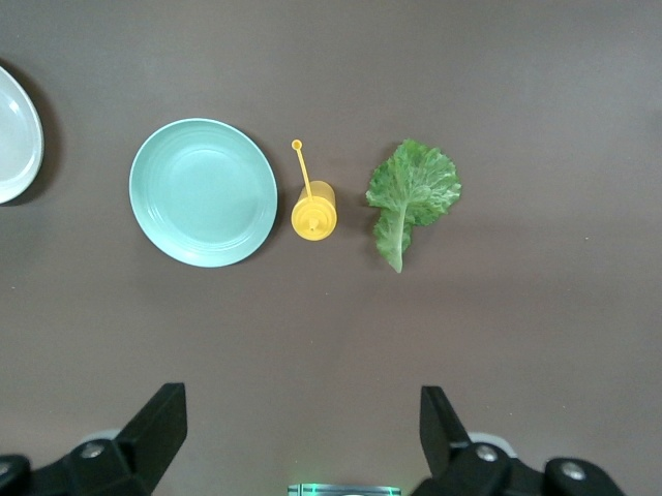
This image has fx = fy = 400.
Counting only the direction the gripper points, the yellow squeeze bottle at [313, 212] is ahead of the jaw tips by 0.26 meters.
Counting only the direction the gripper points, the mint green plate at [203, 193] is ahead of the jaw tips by 0.40 meters.
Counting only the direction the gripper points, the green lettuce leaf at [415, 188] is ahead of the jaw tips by 0.38 meters.
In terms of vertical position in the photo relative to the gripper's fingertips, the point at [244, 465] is further down.
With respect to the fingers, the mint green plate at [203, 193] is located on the left.
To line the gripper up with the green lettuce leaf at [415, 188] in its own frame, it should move 0.12 meters to the right and 0.10 meters up.
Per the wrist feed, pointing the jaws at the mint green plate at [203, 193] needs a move up.
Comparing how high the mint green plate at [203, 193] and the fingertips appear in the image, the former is higher.
